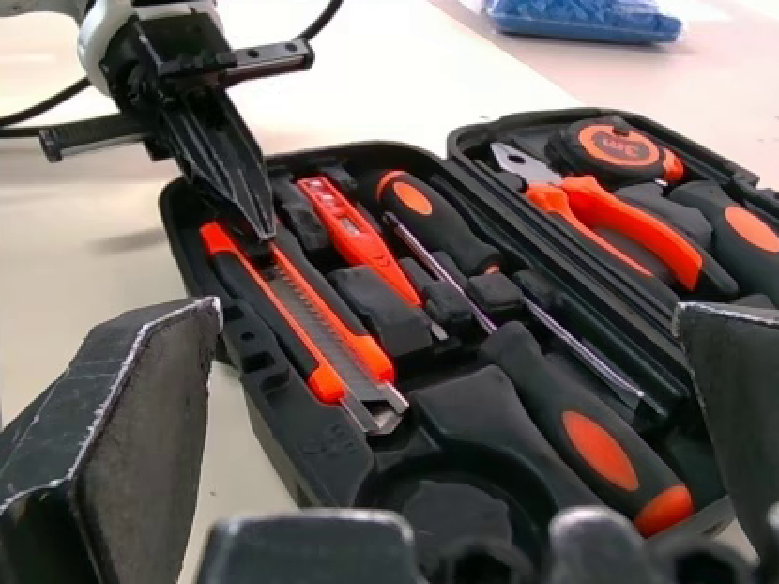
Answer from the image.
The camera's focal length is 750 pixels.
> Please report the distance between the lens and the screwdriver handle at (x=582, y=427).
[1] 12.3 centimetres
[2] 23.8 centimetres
[2] 23.8 centimetres
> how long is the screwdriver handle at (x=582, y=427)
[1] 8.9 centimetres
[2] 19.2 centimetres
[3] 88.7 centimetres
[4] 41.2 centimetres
[1] 8.9 centimetres
